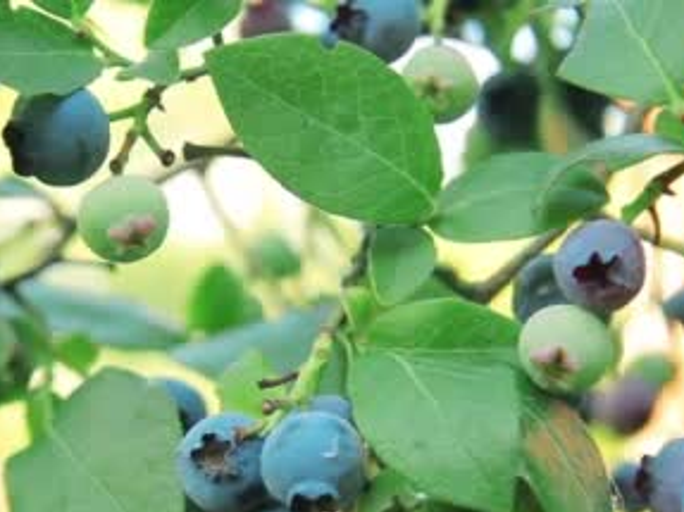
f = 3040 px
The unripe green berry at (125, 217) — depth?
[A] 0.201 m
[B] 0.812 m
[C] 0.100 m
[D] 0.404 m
D
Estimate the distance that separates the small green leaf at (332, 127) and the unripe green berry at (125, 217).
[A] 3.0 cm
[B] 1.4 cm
A
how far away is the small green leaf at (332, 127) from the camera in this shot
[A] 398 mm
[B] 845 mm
A
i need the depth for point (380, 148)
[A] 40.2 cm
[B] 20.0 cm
A
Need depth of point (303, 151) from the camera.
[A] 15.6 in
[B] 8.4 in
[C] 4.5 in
A
